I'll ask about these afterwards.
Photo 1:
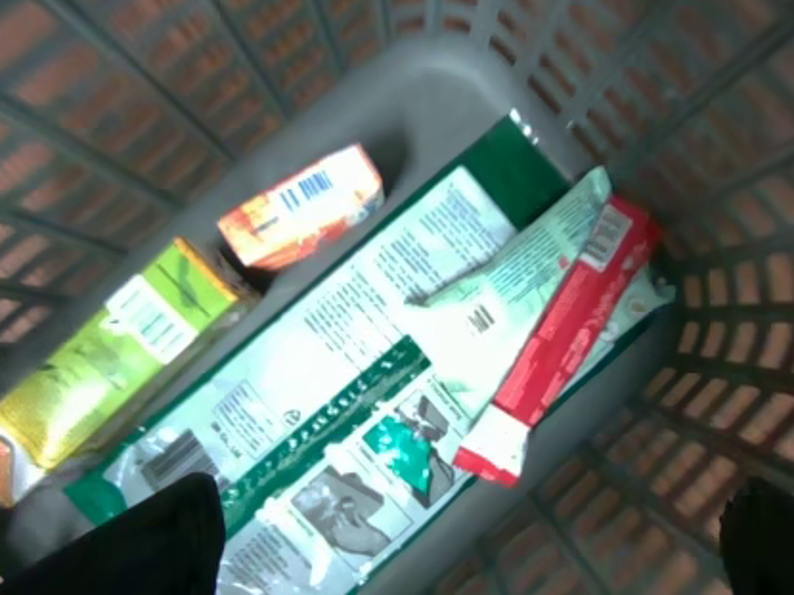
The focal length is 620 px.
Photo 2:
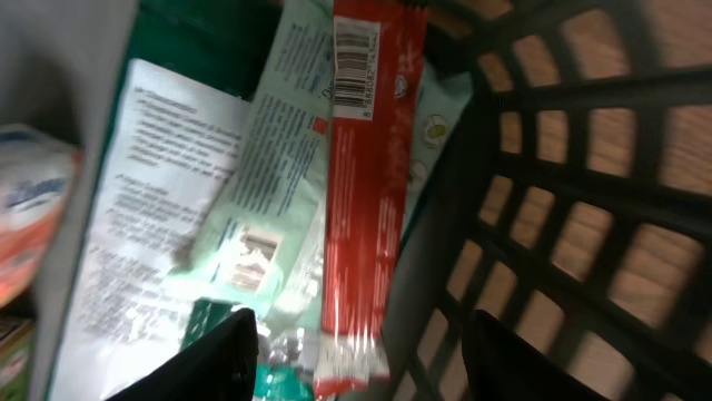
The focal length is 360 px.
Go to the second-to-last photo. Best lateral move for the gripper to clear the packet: right.
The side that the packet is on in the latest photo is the left.
